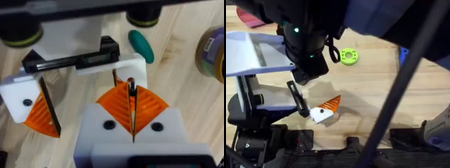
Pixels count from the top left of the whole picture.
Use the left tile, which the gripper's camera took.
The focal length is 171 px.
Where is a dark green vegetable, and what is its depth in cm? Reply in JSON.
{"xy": [140, 44], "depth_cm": 36.9}
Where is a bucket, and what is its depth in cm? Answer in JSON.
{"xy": [212, 48], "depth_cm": 38.9}
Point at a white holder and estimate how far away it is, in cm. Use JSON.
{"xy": [133, 66], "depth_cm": 21.3}
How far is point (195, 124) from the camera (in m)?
0.544
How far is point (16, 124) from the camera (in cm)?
39.3
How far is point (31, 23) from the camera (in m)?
0.071
